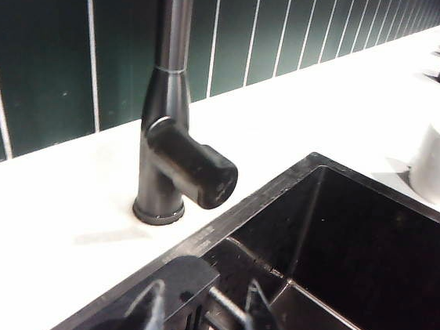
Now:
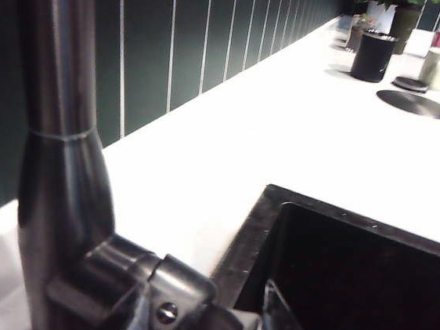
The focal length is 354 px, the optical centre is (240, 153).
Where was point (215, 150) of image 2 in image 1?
[279, 122]
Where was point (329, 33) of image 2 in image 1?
[430, 39]
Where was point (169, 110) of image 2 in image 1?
[245, 85]
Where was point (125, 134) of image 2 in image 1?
[210, 95]
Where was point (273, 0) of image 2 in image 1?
[357, 4]
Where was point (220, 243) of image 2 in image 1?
[262, 179]
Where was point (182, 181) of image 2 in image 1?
[246, 138]
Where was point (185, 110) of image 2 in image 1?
[259, 87]
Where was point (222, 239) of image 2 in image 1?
[264, 178]
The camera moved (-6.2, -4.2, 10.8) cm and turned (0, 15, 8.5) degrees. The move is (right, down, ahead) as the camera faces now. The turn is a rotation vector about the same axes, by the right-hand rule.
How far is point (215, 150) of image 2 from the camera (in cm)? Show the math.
Match in image 1: (279, 122)
Lens distortion: small
Corrected for the turn = (279, 122) rotated by (0, -15, -8.5) degrees = (181, 123)
Disparity in x = 181 − 215 = -34 px
Pixels from centre = 181 − 240 = -59 px
Depth = (focal length × move right − pixels from centre × move ahead) ÷ disparity = (354 × (-6.2) − (-59) × 10.8) ÷ (-34) = (-2194.8 − (-637.2)) ÷ (-34) = -1557.6 ÷ (-34) = 45.8 cm
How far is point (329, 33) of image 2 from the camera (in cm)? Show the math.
Match in image 1: (430, 39)
Lens distortion: small
Corrected for the turn = (430, 39) rotated by (0, -15, -8.5) degrees = (307, 31)
Disparity in x = 307 − 329 = -22 px
Pixels from centre = 307 − 240 = 67 px
Depth = (focal length × move right − pixels from centre × move ahead) ÷ disparity = (354 × (-6.2) − 67 × 10.8) ÷ (-22) = (-2194.8 − 723.6) ÷ (-22) = -2918.4 ÷ (-22) = 132.7 cm
